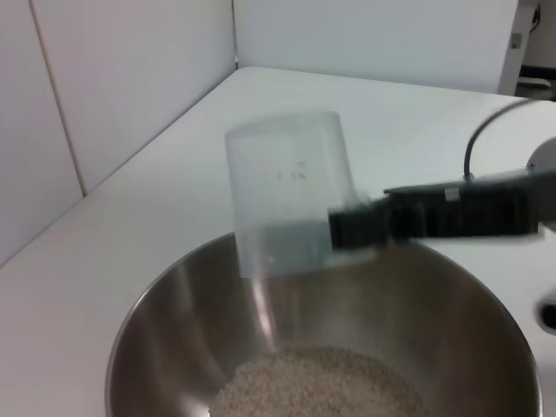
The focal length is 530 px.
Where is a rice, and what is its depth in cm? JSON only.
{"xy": [296, 381], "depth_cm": 36.9}
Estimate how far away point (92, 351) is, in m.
0.40
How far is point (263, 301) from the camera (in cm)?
38.5
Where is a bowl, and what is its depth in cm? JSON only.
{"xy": [404, 307], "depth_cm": 37.0}
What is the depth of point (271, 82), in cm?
79.4
